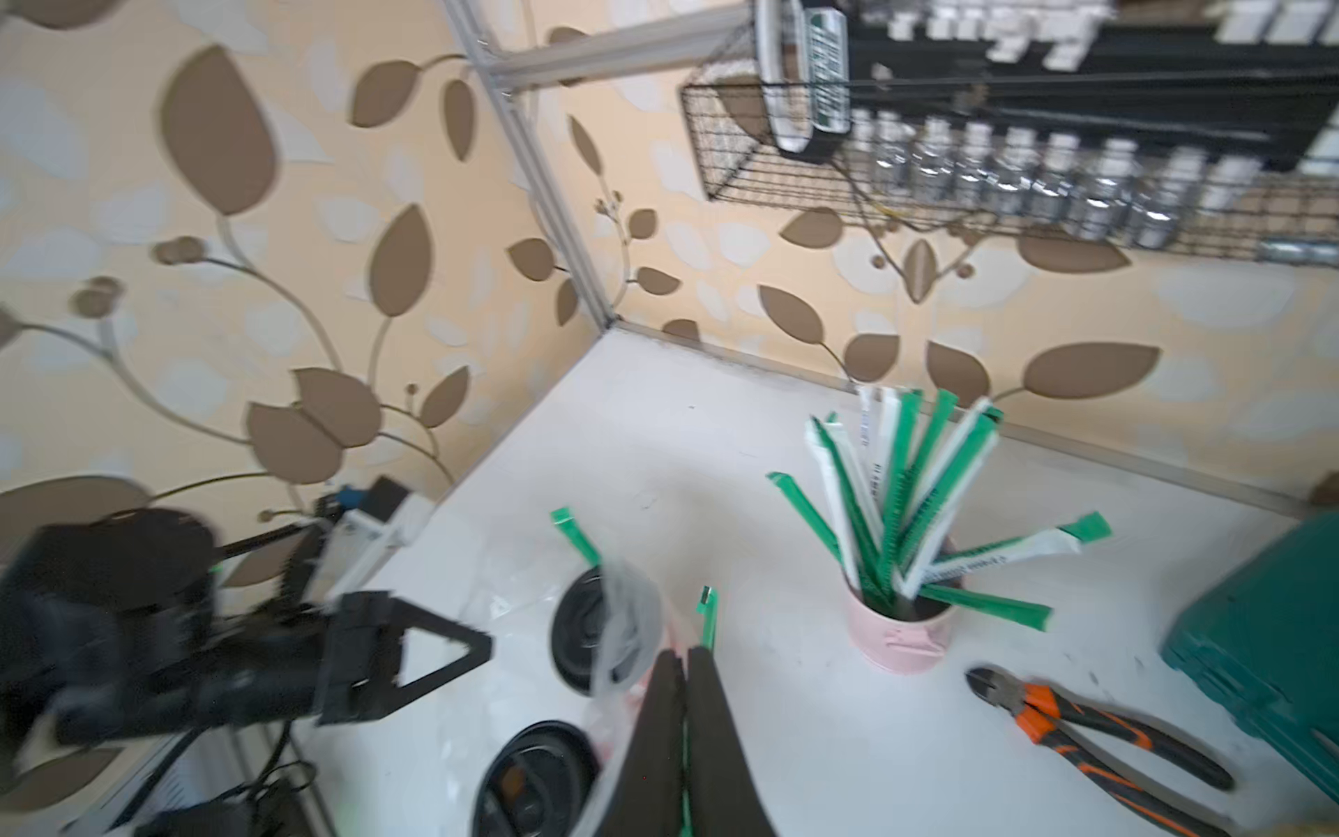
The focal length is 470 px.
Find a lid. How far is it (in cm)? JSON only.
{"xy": [541, 771], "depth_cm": 29.4}
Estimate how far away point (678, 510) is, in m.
0.608
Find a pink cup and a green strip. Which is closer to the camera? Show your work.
Pink cup: pixel (904, 646), depth ≈ 38.2 cm
Green strip: pixel (1029, 614), depth ≈ 30.3 cm
Depths: 30.3 < 38.2
Closer to the camera: green strip
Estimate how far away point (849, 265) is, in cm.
55.6
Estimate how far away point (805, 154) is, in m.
0.379
